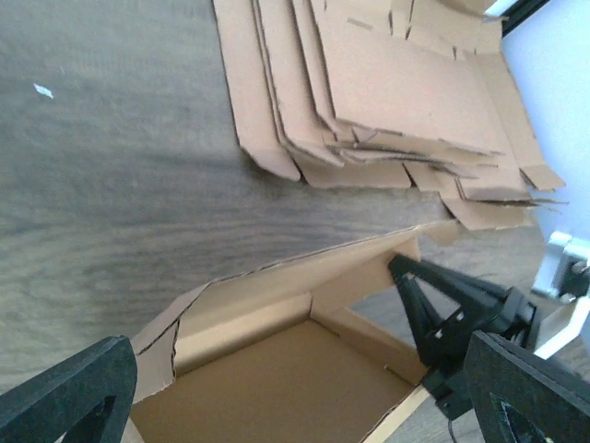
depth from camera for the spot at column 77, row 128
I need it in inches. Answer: around 12.5in
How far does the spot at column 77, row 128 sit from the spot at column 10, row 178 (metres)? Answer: around 0.068m
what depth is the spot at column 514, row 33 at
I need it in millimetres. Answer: around 725mm
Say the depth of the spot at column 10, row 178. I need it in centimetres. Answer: around 28.0cm
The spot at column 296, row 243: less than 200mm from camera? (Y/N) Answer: N
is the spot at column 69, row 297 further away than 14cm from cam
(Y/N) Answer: Y
